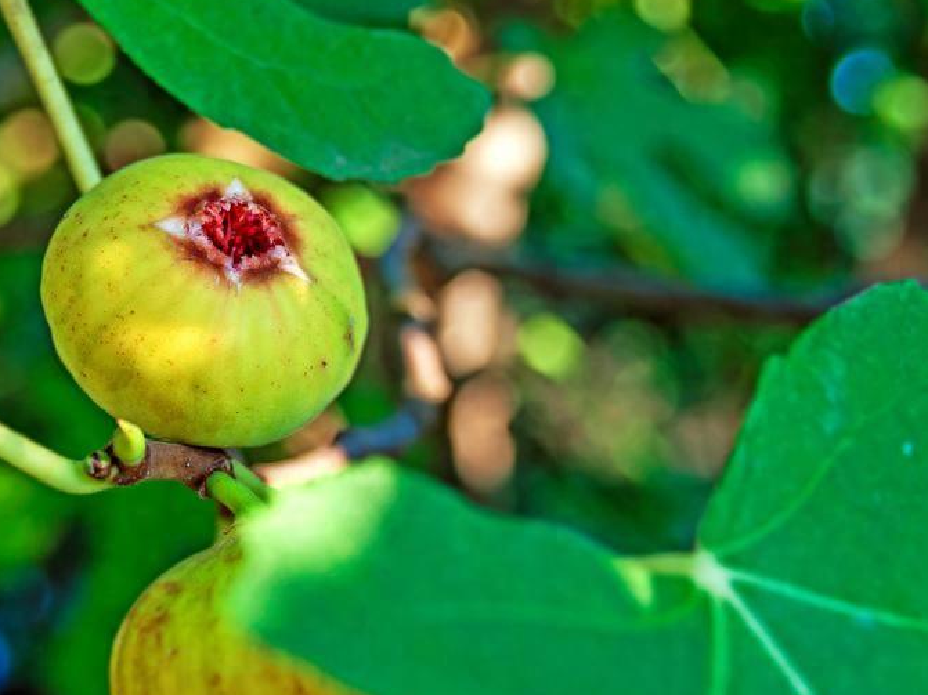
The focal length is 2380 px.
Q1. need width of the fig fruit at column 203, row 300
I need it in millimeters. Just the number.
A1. 46

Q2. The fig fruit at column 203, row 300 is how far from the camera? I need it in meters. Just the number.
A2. 0.334

